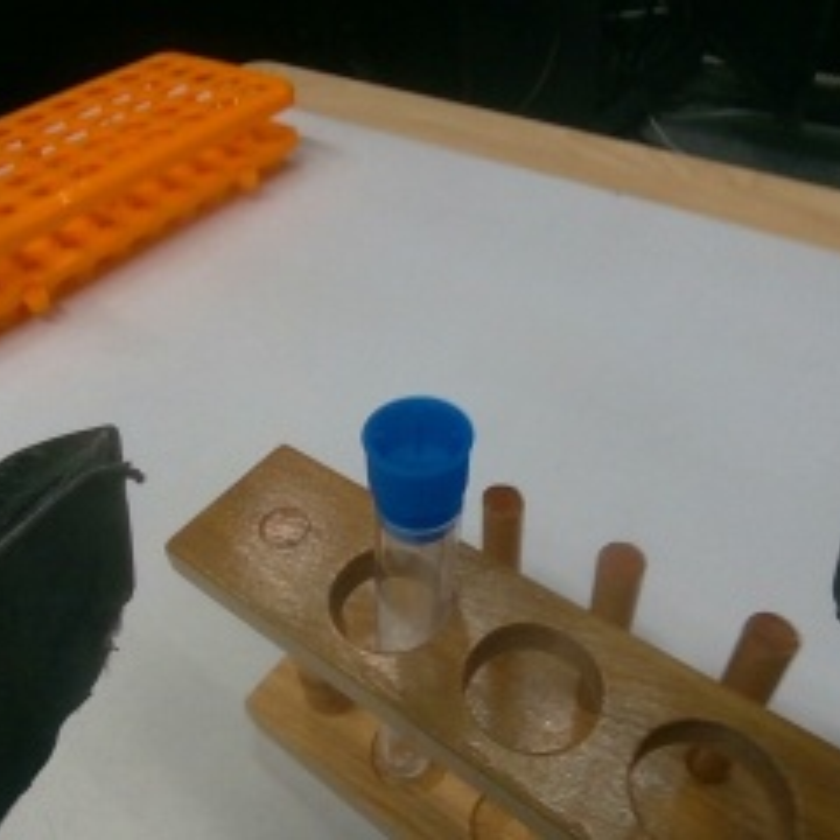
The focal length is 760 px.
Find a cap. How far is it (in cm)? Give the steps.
Pixel: (418, 428)
Edge pixels: (416, 397), (416, 530)
Size in the image = 530 - 397 = 133 px
Physical size ~ 2.0 cm
Depth = focal length * physical size / size in the image = 760 * 2.0 / 133 = 11.4 cm
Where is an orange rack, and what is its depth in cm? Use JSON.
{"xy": [36, 197], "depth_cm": 35.5}
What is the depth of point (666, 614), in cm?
22.4
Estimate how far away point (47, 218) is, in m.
0.35
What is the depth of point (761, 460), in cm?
26.3
